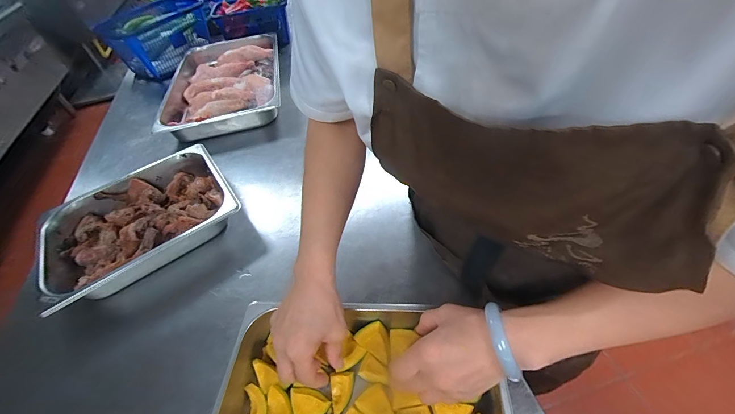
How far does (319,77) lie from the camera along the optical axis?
0.314 meters

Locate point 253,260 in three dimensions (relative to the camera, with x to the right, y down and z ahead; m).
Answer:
(-0.203, 0.095, 0.560)

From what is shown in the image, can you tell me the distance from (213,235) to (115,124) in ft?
1.942

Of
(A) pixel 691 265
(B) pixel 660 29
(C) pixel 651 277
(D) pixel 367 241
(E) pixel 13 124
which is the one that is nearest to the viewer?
(B) pixel 660 29

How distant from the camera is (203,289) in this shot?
54.4 centimetres

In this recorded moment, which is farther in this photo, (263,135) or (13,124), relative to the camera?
(13,124)

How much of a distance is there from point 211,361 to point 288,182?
0.365 m

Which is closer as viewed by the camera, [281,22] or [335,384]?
[335,384]

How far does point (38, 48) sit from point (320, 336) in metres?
2.665

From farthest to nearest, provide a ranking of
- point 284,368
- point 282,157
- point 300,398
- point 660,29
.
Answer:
point 282,157 → point 300,398 → point 284,368 → point 660,29

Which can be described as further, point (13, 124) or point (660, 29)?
point (13, 124)

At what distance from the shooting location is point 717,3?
123 mm

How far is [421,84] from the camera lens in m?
0.239

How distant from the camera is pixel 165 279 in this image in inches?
22.18

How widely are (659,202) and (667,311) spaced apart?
12.4cm

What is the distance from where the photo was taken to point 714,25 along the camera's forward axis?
125 mm

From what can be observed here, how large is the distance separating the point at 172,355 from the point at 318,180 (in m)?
0.349

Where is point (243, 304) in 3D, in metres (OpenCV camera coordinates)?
(-0.199, 0.156, 0.505)

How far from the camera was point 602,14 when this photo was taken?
0.146m

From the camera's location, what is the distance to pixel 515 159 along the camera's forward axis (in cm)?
20.2

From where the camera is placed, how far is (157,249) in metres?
0.514

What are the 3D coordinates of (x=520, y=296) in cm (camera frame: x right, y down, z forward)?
(18.4, 10.7, 37.8)

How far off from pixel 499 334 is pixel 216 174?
0.563m
